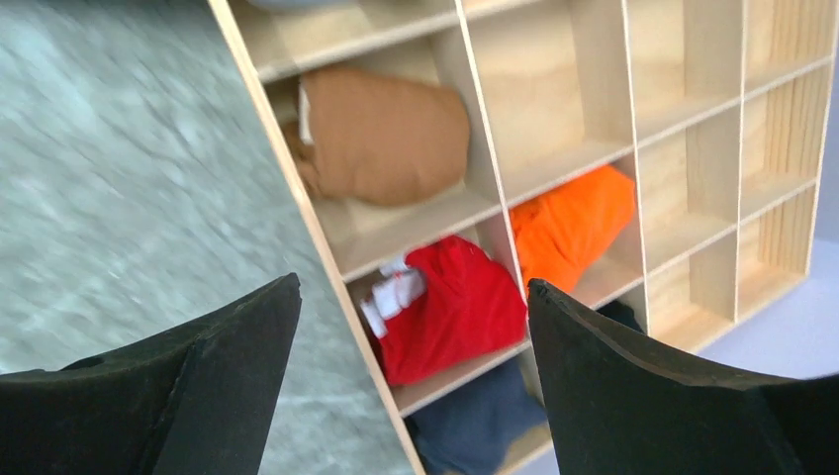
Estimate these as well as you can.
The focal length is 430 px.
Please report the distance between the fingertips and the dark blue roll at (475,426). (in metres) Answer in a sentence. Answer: The Euclidean distance from the gripper fingertips to the dark blue roll at (475,426) is 0.21 metres.
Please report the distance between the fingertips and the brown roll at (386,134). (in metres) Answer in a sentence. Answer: The Euclidean distance from the gripper fingertips to the brown roll at (386,134) is 0.11 metres.
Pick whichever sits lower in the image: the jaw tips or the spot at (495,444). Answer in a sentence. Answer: In the image, the spot at (495,444) appears lower than the jaw tips.
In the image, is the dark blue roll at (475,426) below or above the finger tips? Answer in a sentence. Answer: In the image, the dark blue roll at (475,426) is below the finger tips.
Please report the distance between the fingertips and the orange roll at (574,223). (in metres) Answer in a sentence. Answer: The Euclidean distance from the gripper fingertips to the orange roll at (574,223) is 0.19 metres.
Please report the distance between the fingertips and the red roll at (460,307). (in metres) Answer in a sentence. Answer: The Euclidean distance from the gripper fingertips to the red roll at (460,307) is 0.12 metres.
